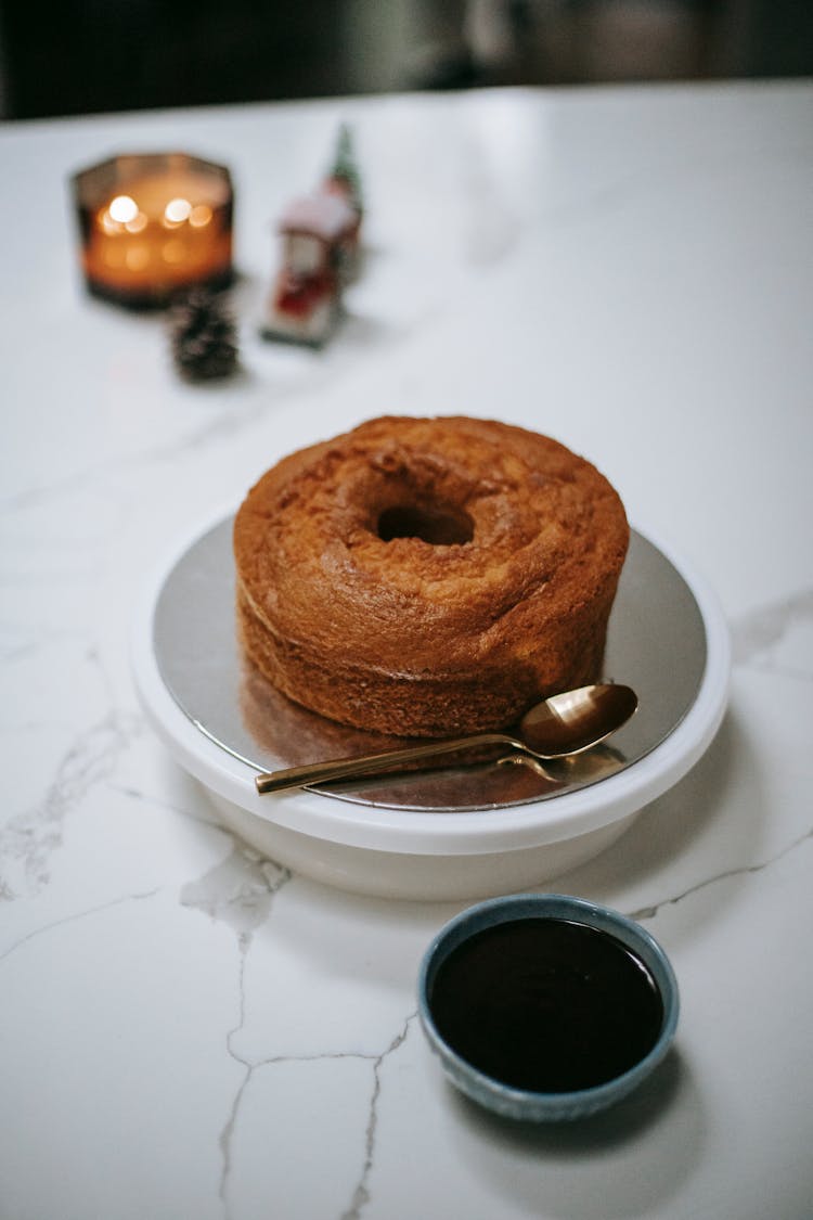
Calculate the distance from the blue ceramic bowl at 518,1094 to the golden brown cake at 428,574.
21.0cm

The golden brown cake at 428,574 — depth?
70.7cm

What is the direct line distance between the glass candle holder at 154,227 and the spot at 120,704?
43.0cm

Please report the distance between the lens and the spot at 702,269.
122.7cm

The glass candle holder is it farther from camera than the blue ceramic bowl at 518,1094? Answer yes or no.
yes

Compute the norm of the vector from the spot at 702,269 to the spot at 24,786.
66.4cm

Please tell me the depth of the spot at 24,786 as seen from the camera.
76.1cm

